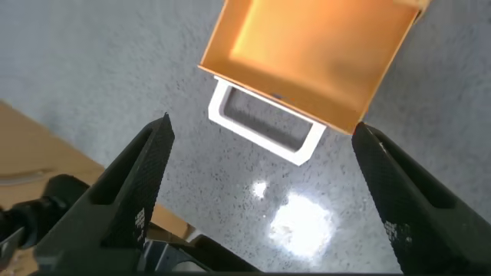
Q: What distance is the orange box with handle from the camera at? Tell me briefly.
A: 30.9 cm or so.
